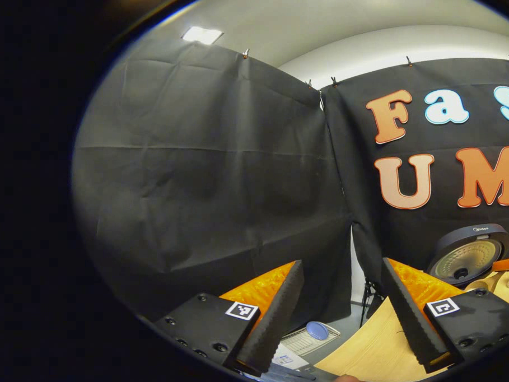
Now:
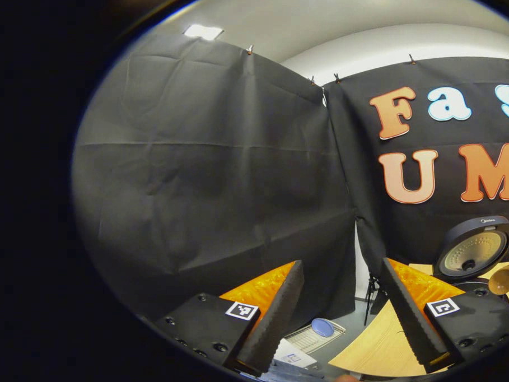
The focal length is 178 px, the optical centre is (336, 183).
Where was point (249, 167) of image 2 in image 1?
[242, 171]
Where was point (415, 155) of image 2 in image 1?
[411, 159]
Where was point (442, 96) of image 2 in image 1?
[439, 98]
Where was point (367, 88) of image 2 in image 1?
[363, 92]
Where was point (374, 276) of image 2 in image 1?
[370, 281]
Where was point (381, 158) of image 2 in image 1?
[376, 163]
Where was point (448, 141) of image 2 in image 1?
[445, 145]
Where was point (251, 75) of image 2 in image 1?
[246, 80]
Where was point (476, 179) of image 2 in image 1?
[474, 184]
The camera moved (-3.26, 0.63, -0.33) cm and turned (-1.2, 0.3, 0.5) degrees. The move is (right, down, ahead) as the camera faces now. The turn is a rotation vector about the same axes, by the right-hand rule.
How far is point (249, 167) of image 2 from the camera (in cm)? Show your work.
Same point in image 1: (242, 171)
Lens distortion: too large to triangulate
Depth ≈ 55.5 cm
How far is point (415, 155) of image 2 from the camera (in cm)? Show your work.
Same point in image 1: (411, 159)
Lens distortion: too large to triangulate
Depth ≈ 86.6 cm
